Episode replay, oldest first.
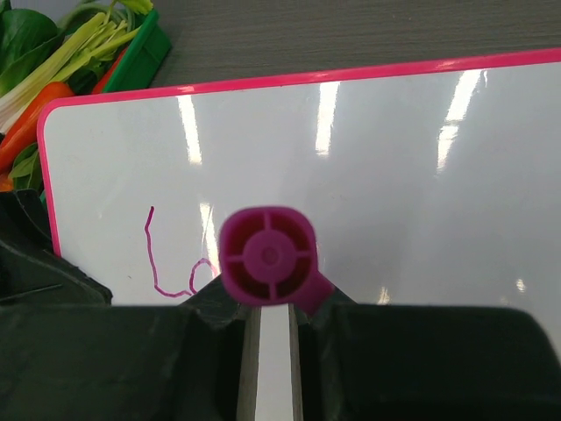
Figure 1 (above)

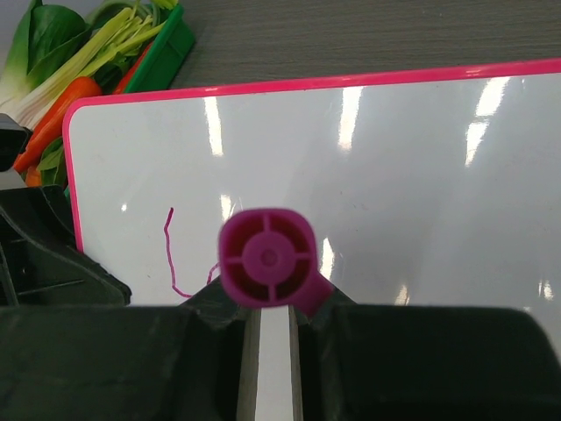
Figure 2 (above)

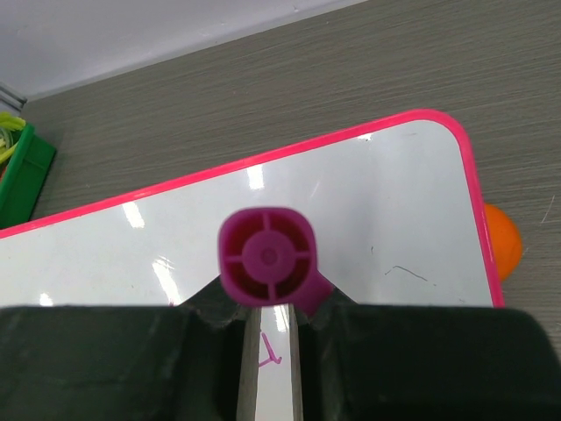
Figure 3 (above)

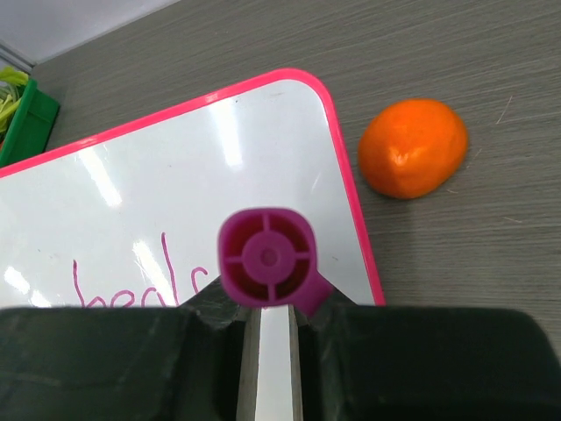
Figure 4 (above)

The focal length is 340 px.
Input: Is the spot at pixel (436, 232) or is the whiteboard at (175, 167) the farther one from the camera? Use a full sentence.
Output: Seen from the camera, of the spot at pixel (436, 232) and the whiteboard at (175, 167) the further one is the spot at pixel (436, 232).
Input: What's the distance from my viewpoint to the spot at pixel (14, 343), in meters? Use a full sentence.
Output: The z-distance from the camera to the spot at pixel (14, 343) is 0.032 m.
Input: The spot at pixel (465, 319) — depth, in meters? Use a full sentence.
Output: Seen from the camera, the spot at pixel (465, 319) lies at a depth of 0.034 m.
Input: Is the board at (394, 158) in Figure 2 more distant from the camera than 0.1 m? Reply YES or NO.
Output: YES
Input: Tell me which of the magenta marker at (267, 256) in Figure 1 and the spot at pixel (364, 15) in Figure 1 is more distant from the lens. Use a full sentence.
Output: For the magenta marker at (267, 256) in Figure 1 versus the spot at pixel (364, 15) in Figure 1, the deeper object is the spot at pixel (364, 15) in Figure 1.
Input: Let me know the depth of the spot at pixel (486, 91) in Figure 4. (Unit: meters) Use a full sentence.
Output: The distance from the camera to the spot at pixel (486, 91) in Figure 4 is 0.294 m.
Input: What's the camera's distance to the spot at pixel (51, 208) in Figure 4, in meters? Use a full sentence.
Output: Along the camera's viewing axis, the spot at pixel (51, 208) in Figure 4 is 0.224 m out.
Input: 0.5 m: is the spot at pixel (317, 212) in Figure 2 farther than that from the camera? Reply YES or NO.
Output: NO
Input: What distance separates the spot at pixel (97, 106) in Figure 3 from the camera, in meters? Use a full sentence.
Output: As far as I can tell, the spot at pixel (97, 106) in Figure 3 is 0.603 m from the camera.
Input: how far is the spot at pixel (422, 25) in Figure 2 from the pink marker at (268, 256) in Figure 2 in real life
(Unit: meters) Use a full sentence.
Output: The distance from the pink marker at (268, 256) in Figure 2 to the spot at pixel (422, 25) in Figure 2 is 0.429 m.
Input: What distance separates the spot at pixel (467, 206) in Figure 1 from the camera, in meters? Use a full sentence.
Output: The distance from the camera to the spot at pixel (467, 206) in Figure 1 is 0.166 m.
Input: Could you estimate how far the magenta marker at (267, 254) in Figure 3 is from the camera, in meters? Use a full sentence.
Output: The magenta marker at (267, 254) in Figure 3 lies at roughly 0.064 m from the camera.
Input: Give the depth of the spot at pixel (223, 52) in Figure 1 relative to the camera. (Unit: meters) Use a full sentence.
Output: Relative to the camera, the spot at pixel (223, 52) in Figure 1 sits at a depth of 0.512 m.
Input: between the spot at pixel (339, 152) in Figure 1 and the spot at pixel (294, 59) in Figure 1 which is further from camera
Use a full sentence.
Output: Of the spot at pixel (339, 152) in Figure 1 and the spot at pixel (294, 59) in Figure 1, the camera is farther from the spot at pixel (294, 59) in Figure 1.
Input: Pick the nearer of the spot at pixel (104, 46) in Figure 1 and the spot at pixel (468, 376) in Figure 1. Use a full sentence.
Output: Comparing how far the spot at pixel (104, 46) in Figure 1 and the spot at pixel (468, 376) in Figure 1 are from the camera, the nearer is the spot at pixel (468, 376) in Figure 1.
